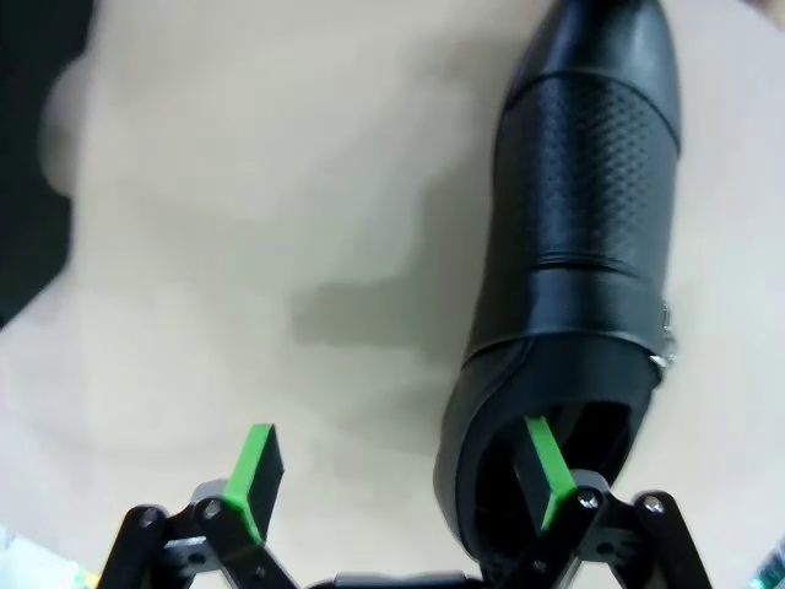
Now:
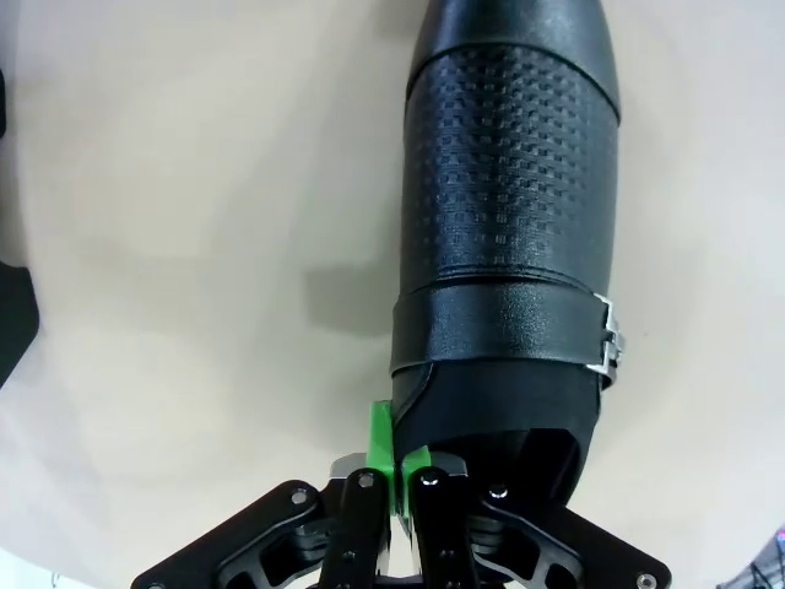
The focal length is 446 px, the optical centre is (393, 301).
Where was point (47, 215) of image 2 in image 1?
[108, 149]
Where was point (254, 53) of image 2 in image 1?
[368, 36]
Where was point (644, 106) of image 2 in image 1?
[692, 154]
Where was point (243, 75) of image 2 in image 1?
[353, 54]
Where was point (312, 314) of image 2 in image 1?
[369, 294]
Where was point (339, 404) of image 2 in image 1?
[374, 389]
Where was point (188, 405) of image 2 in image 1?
[215, 371]
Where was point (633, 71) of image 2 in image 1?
[687, 123]
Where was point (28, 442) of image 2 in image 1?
[20, 389]
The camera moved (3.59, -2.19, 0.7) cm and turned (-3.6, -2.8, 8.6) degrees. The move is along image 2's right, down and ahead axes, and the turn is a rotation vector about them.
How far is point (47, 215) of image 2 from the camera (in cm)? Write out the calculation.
Same point in image 1: (108, 149)
Lens distortion: too large to triangulate
Depth ≈ 18.4 cm
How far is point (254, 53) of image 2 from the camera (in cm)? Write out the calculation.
Same point in image 1: (368, 36)
Lens distortion: too large to triangulate
Depth ≈ 15.7 cm
